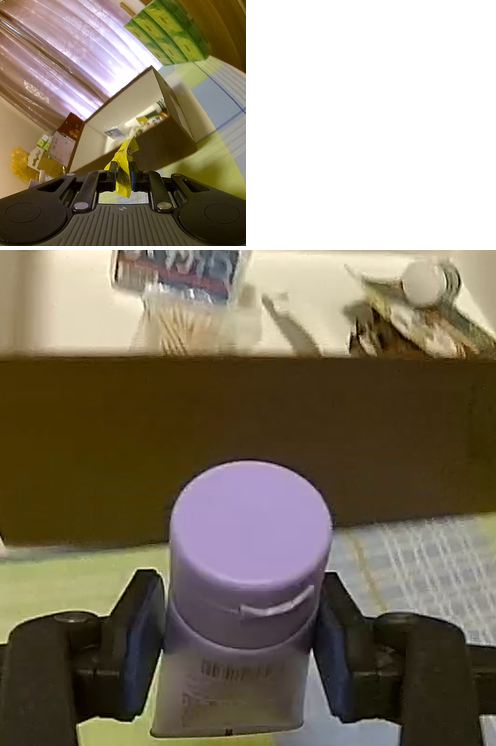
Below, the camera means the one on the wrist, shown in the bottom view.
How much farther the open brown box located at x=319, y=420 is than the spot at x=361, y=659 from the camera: 17.6 cm.
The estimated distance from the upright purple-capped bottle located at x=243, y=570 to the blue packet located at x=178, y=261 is 33.9 cm.
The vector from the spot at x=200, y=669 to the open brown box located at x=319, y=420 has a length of 16.7 cm.
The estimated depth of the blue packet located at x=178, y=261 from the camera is 40.6 cm.
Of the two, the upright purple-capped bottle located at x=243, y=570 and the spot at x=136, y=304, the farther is the spot at x=136, y=304.
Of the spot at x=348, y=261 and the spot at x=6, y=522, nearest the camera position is the spot at x=6, y=522.
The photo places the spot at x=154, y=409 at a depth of 25.4 cm.
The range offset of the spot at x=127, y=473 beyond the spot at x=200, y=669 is 15.5 cm.
